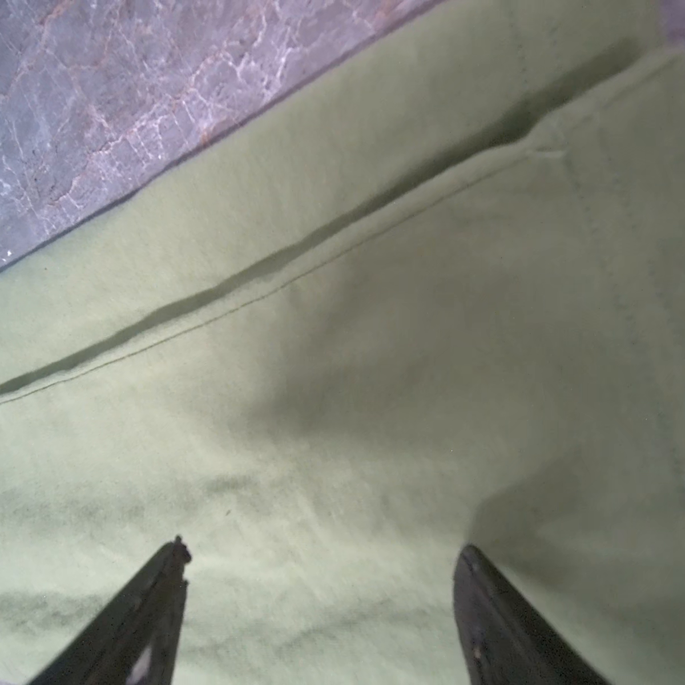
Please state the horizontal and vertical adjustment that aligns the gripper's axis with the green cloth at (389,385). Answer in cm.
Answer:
Shift 1.8 cm to the right and 2.4 cm up.
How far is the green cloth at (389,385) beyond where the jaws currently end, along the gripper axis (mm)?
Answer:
38 mm along the approach axis.
